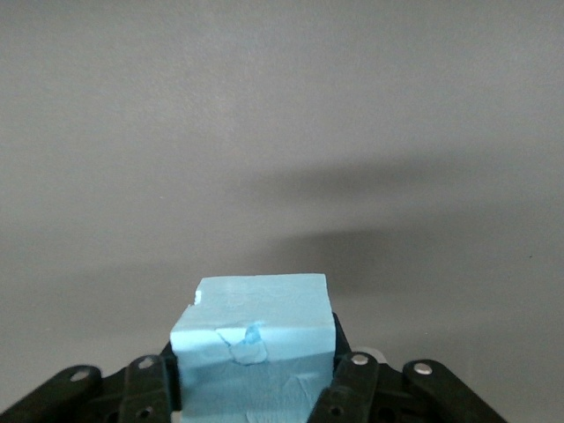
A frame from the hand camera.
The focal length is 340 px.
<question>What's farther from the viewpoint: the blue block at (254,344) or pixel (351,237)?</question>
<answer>Pixel (351,237).</answer>
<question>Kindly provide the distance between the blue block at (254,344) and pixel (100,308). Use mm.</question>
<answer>291 millimetres.</answer>
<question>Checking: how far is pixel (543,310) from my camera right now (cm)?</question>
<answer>34.4 centimetres.</answer>
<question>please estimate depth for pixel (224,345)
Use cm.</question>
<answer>11.9 centimetres.</answer>
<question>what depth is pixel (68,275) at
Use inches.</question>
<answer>13.2 inches.</answer>
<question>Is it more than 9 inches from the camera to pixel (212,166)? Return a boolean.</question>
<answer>True</answer>
